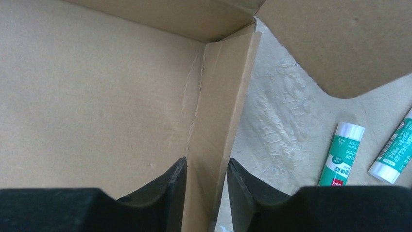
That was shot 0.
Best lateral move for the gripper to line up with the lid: right.
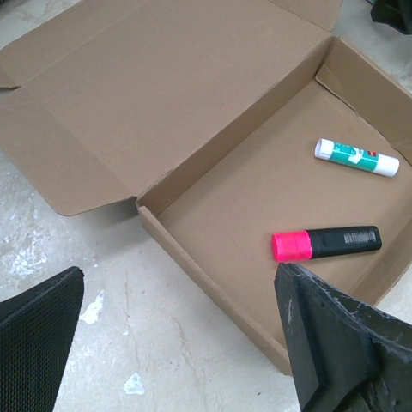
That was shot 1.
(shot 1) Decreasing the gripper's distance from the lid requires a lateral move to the left.
